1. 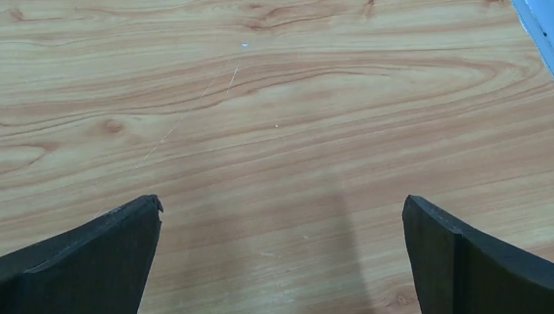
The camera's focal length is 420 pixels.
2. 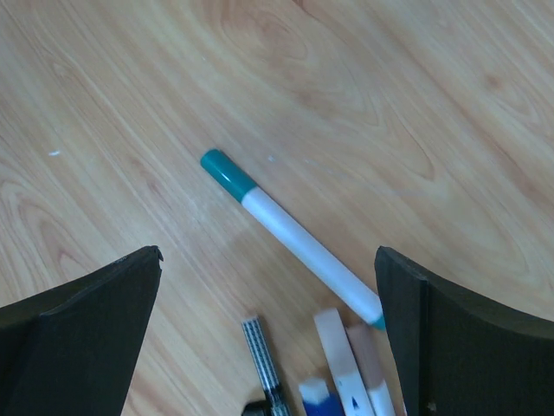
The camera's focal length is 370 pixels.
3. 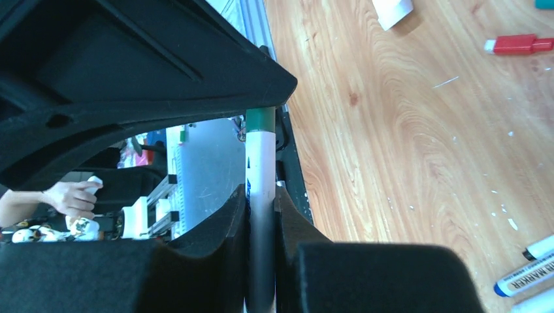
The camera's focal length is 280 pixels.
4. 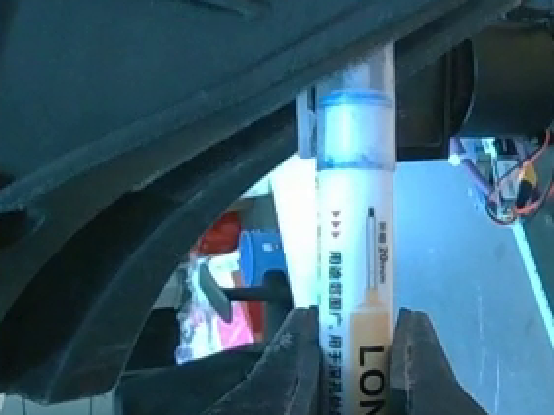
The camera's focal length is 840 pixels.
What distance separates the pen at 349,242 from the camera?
From where the picture was taken, the pen at 349,242 is about 12.1 cm away.
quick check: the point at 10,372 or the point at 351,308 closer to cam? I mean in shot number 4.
Weighing the point at 10,372 against the point at 351,308 for camera distance, the nearer is the point at 351,308.
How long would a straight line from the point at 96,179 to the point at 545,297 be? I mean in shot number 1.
The point at 545,297 lies at a distance from the point at 96,179 of about 18.1 cm.
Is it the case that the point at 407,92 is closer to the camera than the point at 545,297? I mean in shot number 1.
No
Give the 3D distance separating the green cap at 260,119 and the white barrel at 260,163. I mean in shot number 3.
In the real scene, the green cap at 260,119 and the white barrel at 260,163 are separated by 1.8 cm, point to point.
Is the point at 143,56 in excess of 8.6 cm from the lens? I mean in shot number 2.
Yes
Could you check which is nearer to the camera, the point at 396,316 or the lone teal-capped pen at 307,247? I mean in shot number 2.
Looking at the point at 396,316 and the lone teal-capped pen at 307,247, what sits nearer the lens is the point at 396,316.
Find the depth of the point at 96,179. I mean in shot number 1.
The point at 96,179 lies at roughly 19.6 cm from the camera.
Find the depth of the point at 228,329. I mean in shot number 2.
Measured from the camera, the point at 228,329 is 19.7 cm away.
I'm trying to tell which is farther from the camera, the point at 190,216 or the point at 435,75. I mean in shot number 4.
Given the point at 190,216 and the point at 435,75, the farther one from the lens is the point at 435,75.
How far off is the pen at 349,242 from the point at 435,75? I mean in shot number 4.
The pen at 349,242 lies at a distance from the point at 435,75 of about 27.7 cm.
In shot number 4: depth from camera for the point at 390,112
The point at 390,112 sits 12.5 cm from the camera.
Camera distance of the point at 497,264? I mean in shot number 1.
In camera coordinates, the point at 497,264 has a depth of 8.3 cm.
